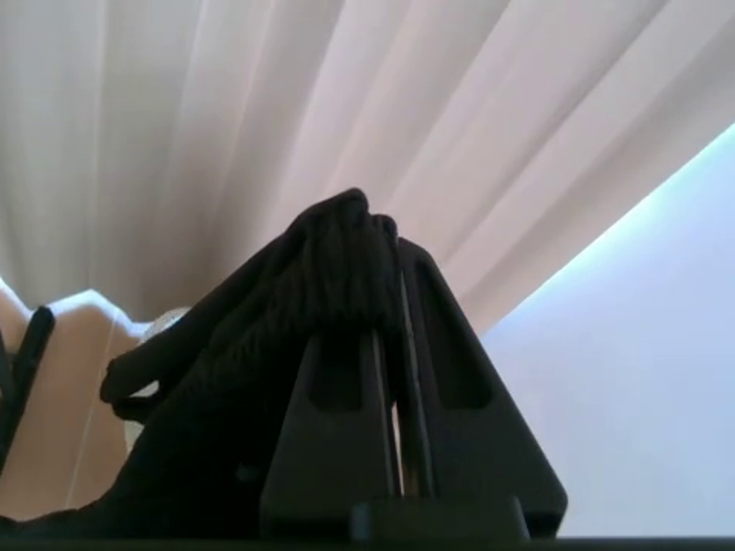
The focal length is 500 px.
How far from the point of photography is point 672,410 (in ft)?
2.624

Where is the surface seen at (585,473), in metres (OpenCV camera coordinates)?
(0.391, 0.357, 0.918)

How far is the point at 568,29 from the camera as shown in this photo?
2.128ft

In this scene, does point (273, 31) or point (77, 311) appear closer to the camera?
point (273, 31)

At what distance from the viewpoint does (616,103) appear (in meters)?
0.748

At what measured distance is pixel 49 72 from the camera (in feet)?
2.025

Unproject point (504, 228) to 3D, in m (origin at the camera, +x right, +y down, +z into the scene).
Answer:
(0.252, -0.087, 0.945)

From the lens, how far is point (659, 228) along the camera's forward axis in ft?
2.870

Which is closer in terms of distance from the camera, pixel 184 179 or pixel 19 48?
pixel 19 48

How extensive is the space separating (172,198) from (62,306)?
17.18 inches

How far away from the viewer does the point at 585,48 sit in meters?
0.672

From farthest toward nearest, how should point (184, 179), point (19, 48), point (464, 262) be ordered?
point (464, 262) → point (184, 179) → point (19, 48)

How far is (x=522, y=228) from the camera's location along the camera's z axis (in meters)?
0.953

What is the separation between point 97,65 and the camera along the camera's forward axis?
25.90 inches

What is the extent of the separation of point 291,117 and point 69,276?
0.598m

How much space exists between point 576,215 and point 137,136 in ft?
2.482

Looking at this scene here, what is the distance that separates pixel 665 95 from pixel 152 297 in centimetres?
95.6

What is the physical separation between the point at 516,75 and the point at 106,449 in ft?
3.046

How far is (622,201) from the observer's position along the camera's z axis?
899 millimetres

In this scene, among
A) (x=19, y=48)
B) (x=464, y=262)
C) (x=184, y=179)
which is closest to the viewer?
(x=19, y=48)

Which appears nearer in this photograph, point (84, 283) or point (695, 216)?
point (695, 216)

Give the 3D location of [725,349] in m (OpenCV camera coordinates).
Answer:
(0.517, 0.108, 0.747)

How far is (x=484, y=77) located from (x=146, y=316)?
799 millimetres
